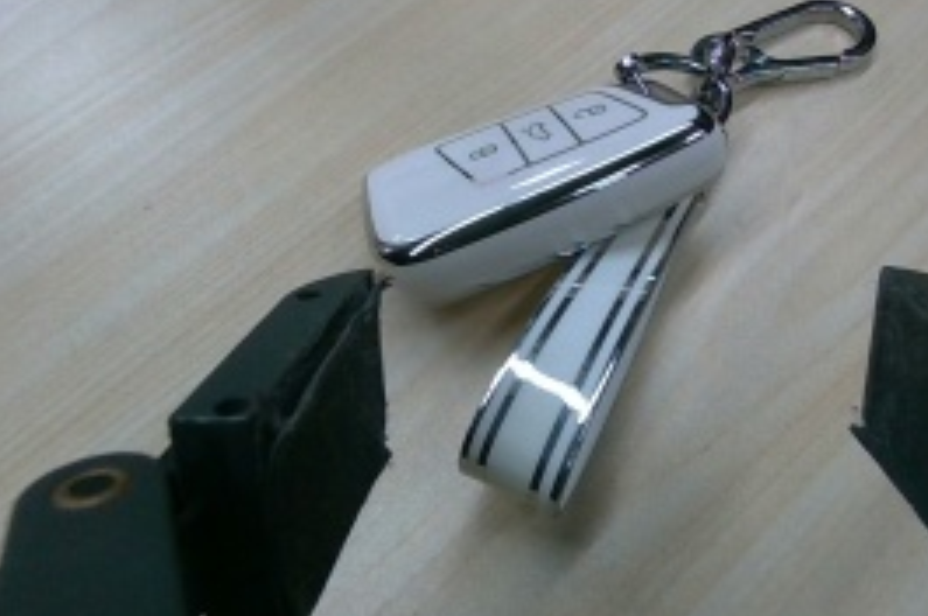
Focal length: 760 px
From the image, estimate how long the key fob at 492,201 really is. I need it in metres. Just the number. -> 0.064
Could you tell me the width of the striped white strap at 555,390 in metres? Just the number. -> 0.017
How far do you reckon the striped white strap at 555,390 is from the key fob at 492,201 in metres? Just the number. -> 0.034
